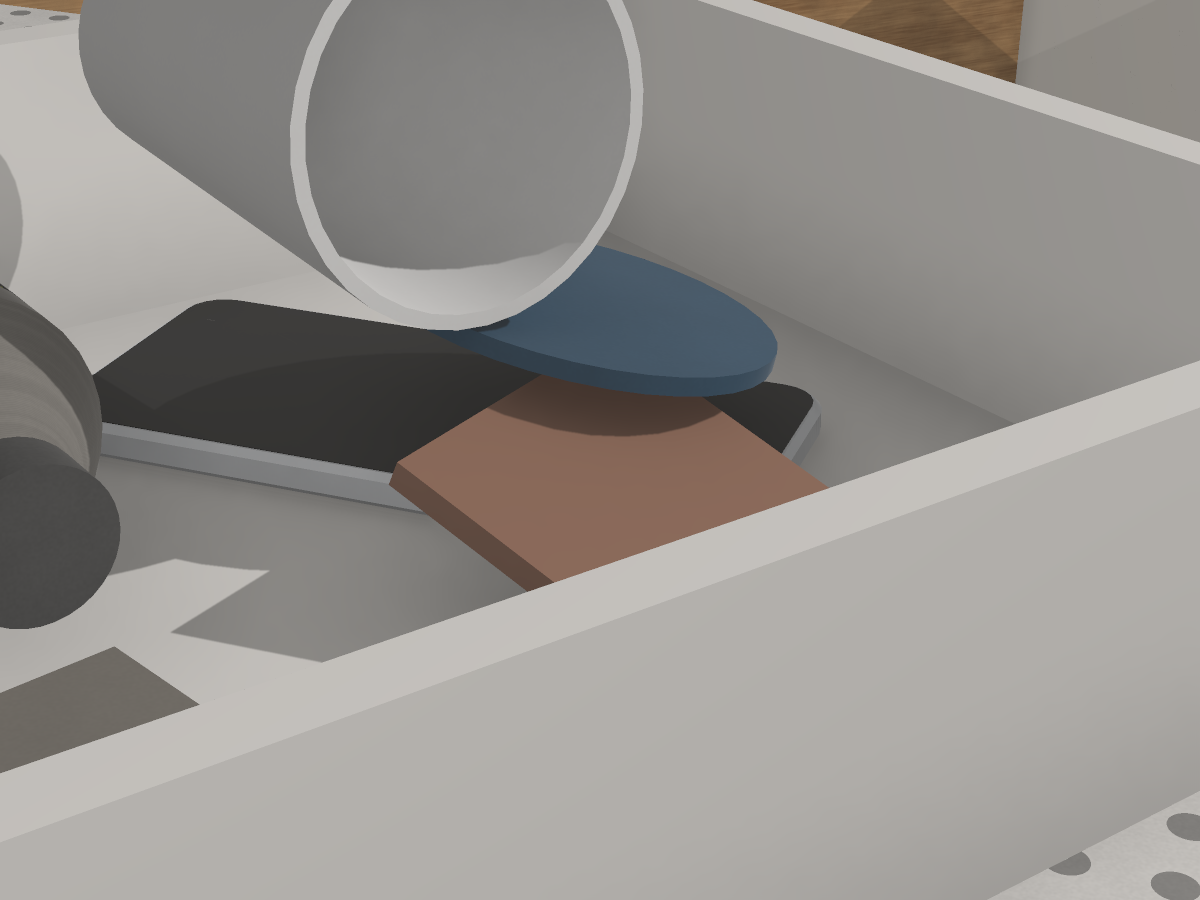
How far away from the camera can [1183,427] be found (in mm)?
320

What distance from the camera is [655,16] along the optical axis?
1.822 ft

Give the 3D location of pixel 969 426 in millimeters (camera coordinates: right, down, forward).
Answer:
(83, -5, 485)

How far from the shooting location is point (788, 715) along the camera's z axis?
0.288m

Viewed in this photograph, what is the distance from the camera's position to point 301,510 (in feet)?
1.450

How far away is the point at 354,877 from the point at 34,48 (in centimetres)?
30.2

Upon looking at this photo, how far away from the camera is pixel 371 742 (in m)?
0.244

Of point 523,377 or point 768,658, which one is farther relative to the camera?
point 523,377

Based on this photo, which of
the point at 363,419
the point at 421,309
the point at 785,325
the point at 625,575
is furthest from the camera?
the point at 785,325

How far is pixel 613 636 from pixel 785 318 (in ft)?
0.944

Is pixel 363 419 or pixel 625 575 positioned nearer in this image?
pixel 625 575

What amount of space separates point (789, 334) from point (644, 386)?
127 mm

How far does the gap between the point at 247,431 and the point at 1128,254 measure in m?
0.189

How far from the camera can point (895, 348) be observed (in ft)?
1.681

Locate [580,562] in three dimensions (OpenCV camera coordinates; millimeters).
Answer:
(-3, 20, 385)

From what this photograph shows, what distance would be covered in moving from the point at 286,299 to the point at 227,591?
151 millimetres

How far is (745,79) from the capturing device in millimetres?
533

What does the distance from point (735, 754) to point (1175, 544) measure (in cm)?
8.8

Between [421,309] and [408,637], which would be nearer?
[408,637]

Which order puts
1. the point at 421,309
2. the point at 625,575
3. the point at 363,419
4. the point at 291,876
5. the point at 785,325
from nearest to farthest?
the point at 291,876 → the point at 625,575 → the point at 421,309 → the point at 363,419 → the point at 785,325

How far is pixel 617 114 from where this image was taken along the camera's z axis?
1.371 ft

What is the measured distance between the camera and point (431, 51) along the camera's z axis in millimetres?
455

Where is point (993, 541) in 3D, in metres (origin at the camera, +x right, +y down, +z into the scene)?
(0.055, 0.013, 0.302)
